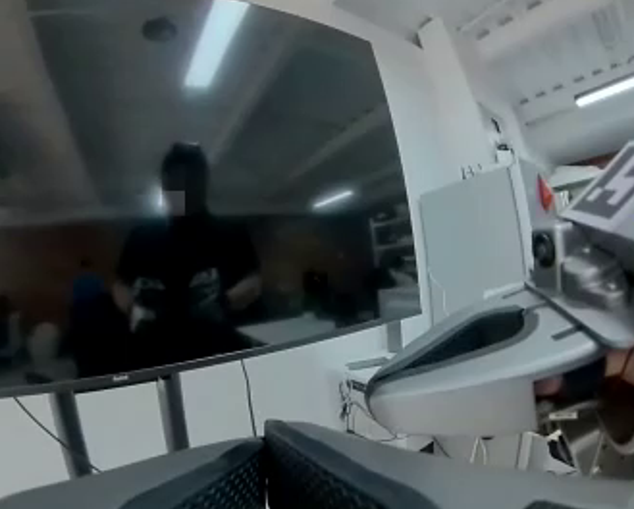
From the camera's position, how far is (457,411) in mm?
95

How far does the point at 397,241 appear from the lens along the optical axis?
0.65 m

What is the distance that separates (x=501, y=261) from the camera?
1.30m

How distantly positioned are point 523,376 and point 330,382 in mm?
1136

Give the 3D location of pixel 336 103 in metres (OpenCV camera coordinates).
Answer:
(0.048, -0.322, 0.596)

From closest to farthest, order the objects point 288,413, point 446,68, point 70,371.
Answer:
point 70,371 < point 288,413 < point 446,68

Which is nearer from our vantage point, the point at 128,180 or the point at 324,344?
the point at 128,180

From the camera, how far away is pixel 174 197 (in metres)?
0.39

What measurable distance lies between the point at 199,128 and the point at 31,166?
25.8cm

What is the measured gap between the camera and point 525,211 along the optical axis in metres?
1.21

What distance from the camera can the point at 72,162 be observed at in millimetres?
310

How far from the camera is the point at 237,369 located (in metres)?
0.92

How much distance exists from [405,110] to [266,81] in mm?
1545

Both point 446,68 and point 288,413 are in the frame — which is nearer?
point 288,413

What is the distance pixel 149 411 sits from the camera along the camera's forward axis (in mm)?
744

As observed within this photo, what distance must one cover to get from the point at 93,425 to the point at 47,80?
92.4cm

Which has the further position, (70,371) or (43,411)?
(43,411)

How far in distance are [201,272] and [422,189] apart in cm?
160.4

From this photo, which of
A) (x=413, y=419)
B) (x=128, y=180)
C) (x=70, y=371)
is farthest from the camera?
(x=128, y=180)

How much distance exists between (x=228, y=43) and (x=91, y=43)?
24.2cm

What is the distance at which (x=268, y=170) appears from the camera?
0.48 meters

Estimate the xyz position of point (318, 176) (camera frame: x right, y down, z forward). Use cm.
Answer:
(0.5, -14.6, 54.2)

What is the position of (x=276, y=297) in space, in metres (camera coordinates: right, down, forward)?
(-0.065, 0.070, 0.462)
